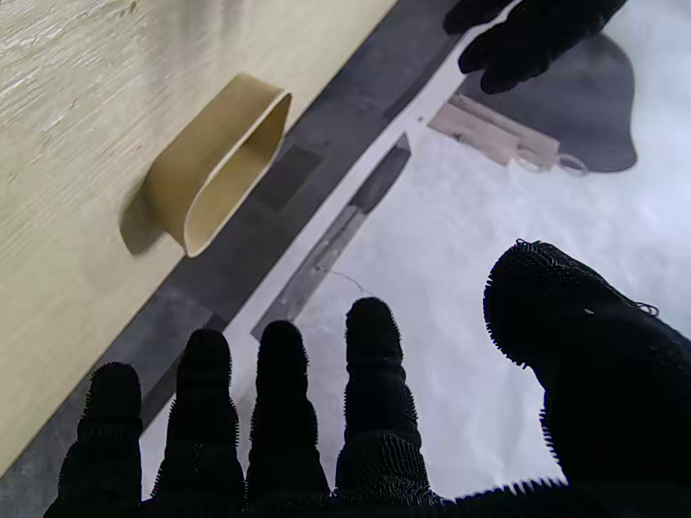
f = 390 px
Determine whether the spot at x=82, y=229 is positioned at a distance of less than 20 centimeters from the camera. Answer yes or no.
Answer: No.
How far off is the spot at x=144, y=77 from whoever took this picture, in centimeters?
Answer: 21.4
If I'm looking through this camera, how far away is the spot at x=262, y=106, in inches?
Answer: 12.0
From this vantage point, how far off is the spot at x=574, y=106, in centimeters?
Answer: 79.9
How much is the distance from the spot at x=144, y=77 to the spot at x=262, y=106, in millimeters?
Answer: 104
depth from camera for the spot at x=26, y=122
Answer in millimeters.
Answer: 157
